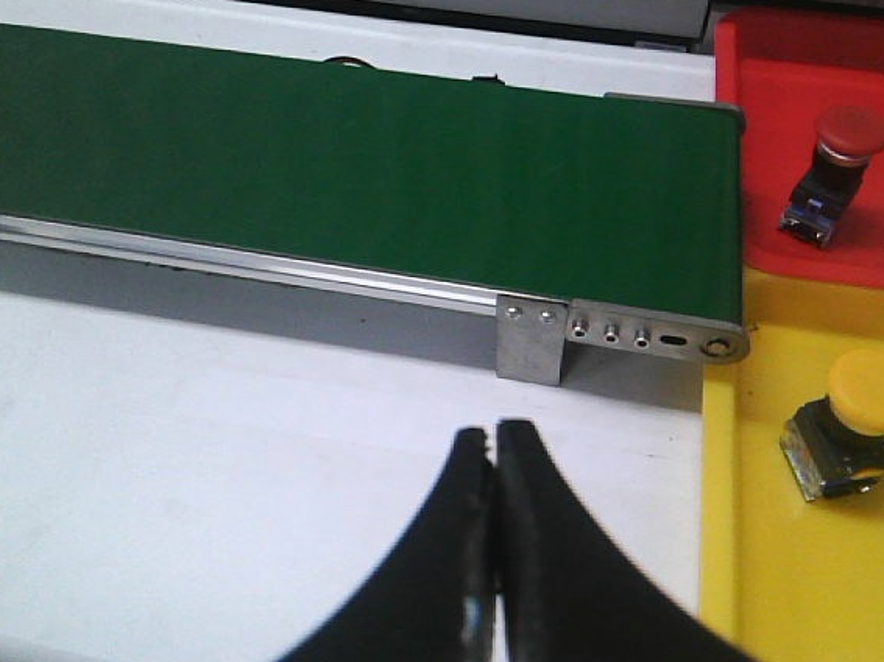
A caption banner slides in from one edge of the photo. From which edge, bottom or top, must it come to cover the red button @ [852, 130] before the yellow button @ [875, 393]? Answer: top
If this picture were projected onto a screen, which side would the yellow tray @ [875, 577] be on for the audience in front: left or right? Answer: right
